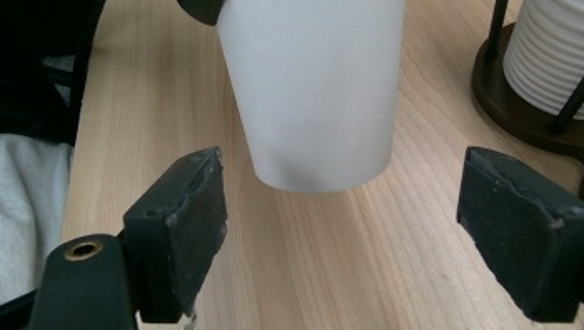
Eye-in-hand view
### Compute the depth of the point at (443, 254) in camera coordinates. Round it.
The depth is 18cm.

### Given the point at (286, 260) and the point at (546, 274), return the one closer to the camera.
The point at (546, 274), it seems.

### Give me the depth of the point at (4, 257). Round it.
Its depth is about 21cm.

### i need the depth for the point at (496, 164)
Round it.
I'd say 8cm.

